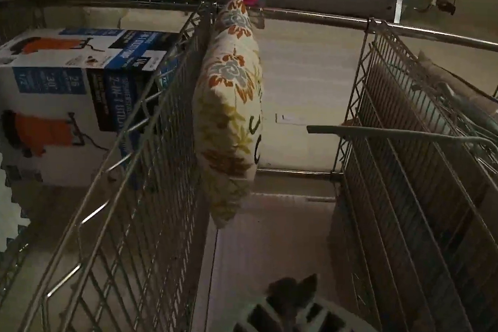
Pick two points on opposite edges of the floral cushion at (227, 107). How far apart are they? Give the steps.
True size: about 41.3 cm
Edges: (227, 3), (227, 222)
Size in the image = 222 - 3 = 219 px
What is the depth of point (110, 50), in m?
0.57
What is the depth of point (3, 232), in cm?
56.3
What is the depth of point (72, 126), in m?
0.57
